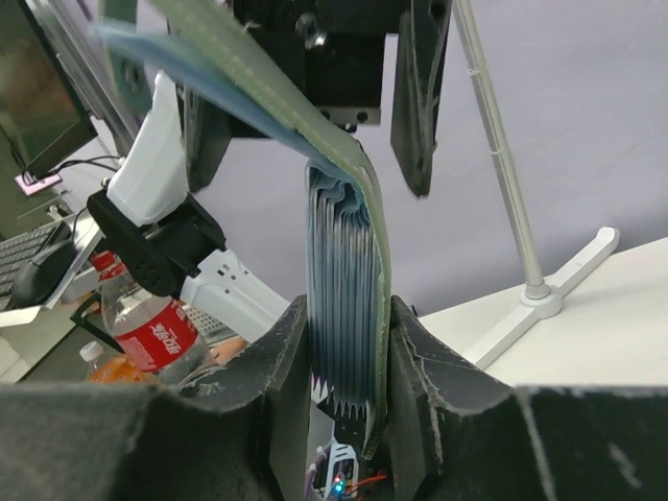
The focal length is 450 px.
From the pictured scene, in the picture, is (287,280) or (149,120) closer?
(149,120)

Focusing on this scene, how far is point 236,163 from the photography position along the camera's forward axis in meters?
0.74

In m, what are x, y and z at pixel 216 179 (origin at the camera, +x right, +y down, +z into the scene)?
(-0.193, -0.118, 0.754)

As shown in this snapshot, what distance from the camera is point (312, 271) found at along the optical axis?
0.396 feet

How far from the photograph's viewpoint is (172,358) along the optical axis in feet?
2.28

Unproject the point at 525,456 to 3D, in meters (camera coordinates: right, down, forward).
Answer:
(0.015, 0.016, 0.035)

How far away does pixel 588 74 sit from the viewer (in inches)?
24.34

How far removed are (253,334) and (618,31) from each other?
617 millimetres

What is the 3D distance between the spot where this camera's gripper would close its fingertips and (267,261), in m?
0.68

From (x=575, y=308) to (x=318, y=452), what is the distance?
1.348 ft

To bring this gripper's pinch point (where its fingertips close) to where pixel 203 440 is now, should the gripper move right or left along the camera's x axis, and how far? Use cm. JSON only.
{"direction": "left", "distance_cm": 1.9}

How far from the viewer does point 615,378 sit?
19.78 inches

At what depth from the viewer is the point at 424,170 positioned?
0.17 meters

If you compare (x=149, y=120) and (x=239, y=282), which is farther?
(x=239, y=282)

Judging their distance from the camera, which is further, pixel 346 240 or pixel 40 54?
pixel 40 54

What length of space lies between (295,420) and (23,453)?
0.214 ft

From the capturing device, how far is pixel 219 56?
0.09 m

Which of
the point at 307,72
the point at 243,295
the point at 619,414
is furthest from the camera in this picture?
the point at 243,295

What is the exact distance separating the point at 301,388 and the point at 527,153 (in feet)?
2.21

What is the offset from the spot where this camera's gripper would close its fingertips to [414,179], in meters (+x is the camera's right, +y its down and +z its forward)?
(0.026, -0.044, 0.020)

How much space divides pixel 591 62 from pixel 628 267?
301 mm

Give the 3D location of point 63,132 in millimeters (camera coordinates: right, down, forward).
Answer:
(-361, -158, 615)

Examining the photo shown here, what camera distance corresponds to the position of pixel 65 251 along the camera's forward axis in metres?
0.58

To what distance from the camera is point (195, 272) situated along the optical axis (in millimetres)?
471

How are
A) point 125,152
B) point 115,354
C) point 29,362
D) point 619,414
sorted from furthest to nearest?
point 29,362, point 115,354, point 125,152, point 619,414

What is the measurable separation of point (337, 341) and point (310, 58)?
0.16m

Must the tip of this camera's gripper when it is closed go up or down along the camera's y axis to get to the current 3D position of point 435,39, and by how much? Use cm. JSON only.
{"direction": "up", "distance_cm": 10.4}
